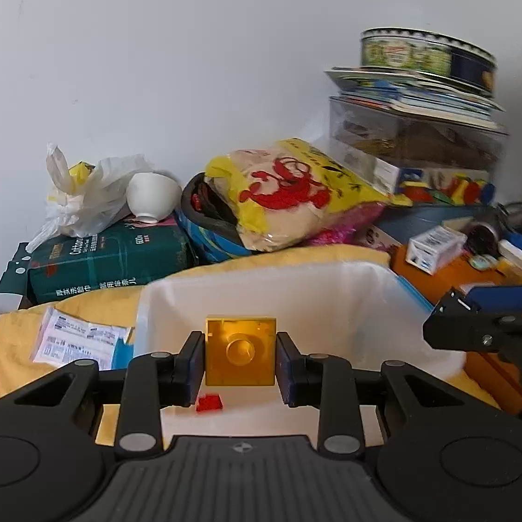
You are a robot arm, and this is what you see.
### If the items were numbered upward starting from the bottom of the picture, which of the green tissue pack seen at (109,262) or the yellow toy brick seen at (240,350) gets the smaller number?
the yellow toy brick

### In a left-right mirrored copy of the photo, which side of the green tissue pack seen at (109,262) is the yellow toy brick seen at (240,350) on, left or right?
left

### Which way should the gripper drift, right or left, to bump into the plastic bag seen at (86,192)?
left

